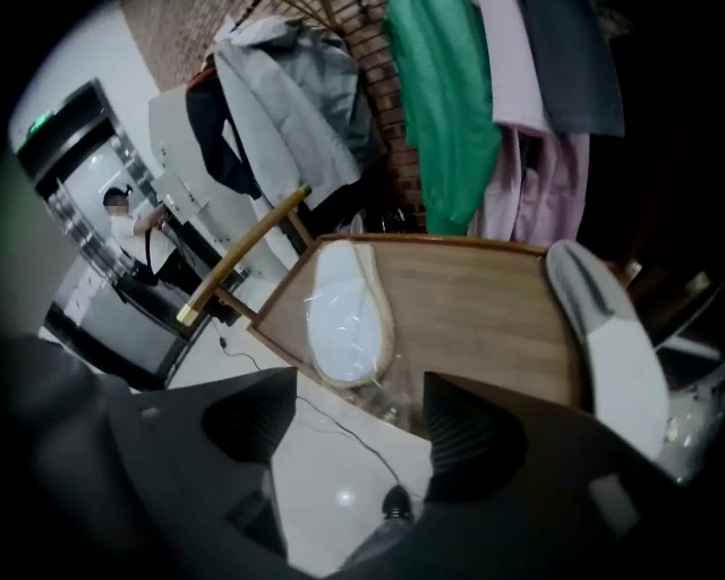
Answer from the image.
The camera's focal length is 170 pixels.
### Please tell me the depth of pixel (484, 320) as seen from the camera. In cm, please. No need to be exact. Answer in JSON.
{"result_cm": 19}

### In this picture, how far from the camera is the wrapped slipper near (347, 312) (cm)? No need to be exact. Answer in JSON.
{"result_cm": 17}

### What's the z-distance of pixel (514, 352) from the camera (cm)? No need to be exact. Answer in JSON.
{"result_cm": 15}

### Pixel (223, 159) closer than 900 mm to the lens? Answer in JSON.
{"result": true}

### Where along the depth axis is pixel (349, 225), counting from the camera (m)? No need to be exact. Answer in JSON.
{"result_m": 0.82}

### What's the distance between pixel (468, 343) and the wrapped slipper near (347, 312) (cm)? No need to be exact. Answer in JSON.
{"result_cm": 15}

